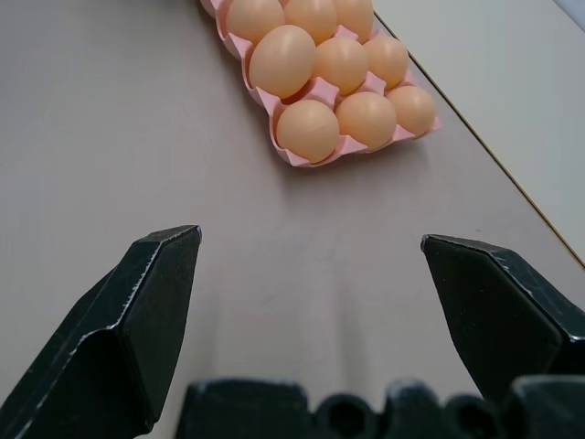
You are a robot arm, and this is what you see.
Which is further into the scene, the point at (366,373) or the point at (300,29)?
A. the point at (366,373)
B. the point at (300,29)
B.
What distance separates the point at (324,198) from the camera?
A. 238 millimeters
B. 2059 millimeters
C. 1003 millimeters
D. 489 millimeters
A.
Which is nearest the camera out of the point at (302,347) and the point at (458,338)?
A. the point at (458,338)
B. the point at (302,347)
A.
How far from the camera would you say the point at (335,34) is?
A. 268 millimeters
B. 413 millimeters
C. 634 millimeters
A.
What is the distance between the camera and the point at (310,107)?
A. 103 millimeters
B. 470 millimeters
C. 220 millimeters
D. 1005 millimeters
C.
